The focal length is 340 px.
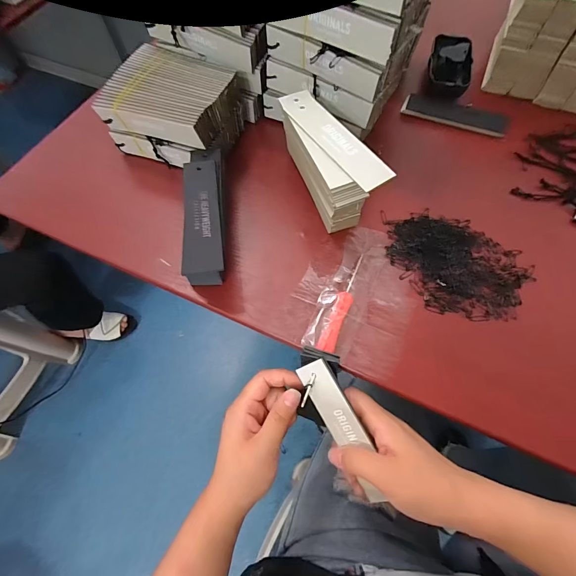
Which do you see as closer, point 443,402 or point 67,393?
point 443,402

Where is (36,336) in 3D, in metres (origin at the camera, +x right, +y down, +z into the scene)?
(-0.736, 0.143, 0.996)

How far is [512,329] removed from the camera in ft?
1.020

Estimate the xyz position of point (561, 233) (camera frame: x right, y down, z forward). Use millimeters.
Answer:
(286, -57, 355)

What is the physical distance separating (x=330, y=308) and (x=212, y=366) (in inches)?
35.30

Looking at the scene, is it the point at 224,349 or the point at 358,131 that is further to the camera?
the point at 224,349

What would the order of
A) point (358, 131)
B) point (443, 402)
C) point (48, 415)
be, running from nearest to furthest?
point (443, 402)
point (358, 131)
point (48, 415)

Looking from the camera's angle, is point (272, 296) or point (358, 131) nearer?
point (272, 296)

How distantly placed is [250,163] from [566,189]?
1.175 feet

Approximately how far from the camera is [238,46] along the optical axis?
353mm

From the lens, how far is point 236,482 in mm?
274

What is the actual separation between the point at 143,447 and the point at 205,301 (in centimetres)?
94.6

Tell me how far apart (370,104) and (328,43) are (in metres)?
0.069

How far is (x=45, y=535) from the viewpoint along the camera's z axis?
3.058ft

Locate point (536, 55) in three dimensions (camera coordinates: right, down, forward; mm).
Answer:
(302, -282, 413)

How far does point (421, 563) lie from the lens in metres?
0.377

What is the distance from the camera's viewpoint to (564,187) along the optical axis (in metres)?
0.380

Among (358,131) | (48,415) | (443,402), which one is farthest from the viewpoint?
(48,415)

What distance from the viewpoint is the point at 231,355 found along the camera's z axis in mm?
1131

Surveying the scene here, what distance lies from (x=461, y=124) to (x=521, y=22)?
11.9cm

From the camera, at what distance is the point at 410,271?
33.7 centimetres

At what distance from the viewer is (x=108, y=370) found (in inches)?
42.87

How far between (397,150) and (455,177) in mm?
75
